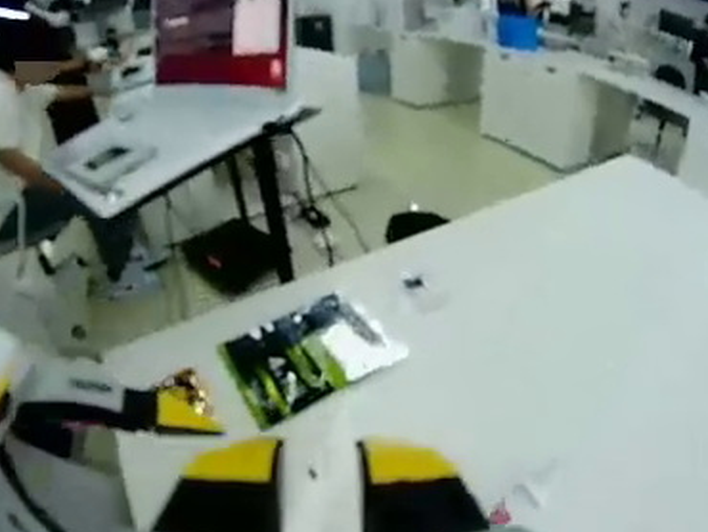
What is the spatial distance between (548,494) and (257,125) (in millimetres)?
432

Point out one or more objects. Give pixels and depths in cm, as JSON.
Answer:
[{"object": "packet", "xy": [312, 347], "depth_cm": 39.0}, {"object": "desk", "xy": [140, 159], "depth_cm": 35.1}, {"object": "tube", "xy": [318, 509], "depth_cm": 26.1}]

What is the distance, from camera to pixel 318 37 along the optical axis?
13.033ft

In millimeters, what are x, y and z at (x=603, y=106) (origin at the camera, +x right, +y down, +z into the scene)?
(1732, -1073, 2199)

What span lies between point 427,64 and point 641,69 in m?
1.983

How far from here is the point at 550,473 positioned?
0.250 m

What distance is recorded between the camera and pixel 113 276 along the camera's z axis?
4.871 feet

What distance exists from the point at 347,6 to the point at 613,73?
2.882m

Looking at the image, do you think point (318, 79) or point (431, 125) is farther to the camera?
point (431, 125)

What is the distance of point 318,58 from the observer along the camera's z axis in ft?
5.801

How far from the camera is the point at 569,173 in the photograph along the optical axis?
92.32 inches

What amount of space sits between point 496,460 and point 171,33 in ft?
2.276

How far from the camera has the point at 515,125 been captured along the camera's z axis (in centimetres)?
252.0

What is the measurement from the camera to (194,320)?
1.390 feet

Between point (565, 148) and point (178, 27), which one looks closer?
point (178, 27)

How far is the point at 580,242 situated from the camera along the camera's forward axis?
0.526m

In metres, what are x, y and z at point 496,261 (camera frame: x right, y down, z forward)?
(0.185, -0.006, 0.497)

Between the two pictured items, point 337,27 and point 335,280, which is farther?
point 337,27
